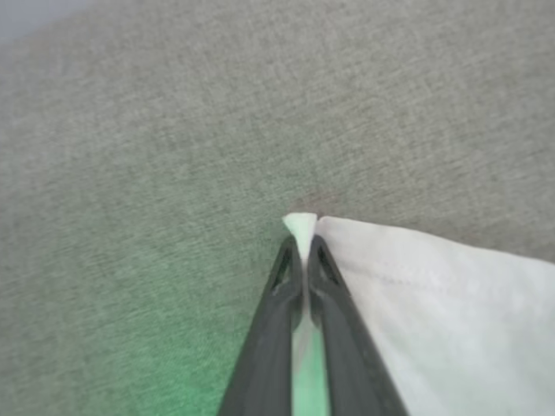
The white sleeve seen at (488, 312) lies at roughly 9cm from the camera.
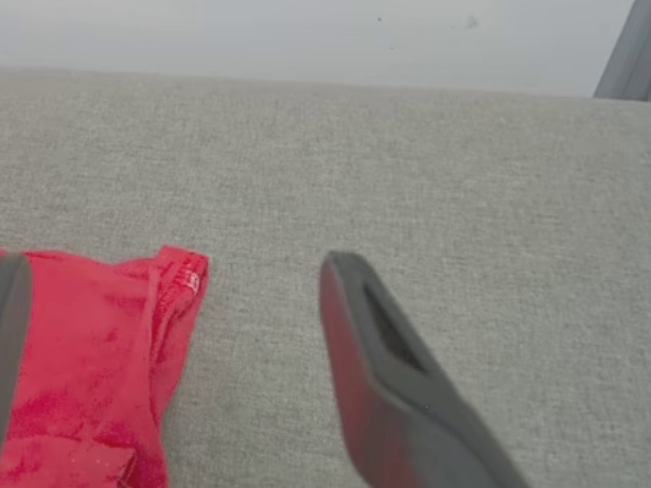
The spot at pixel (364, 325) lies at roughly 10cm from the camera.
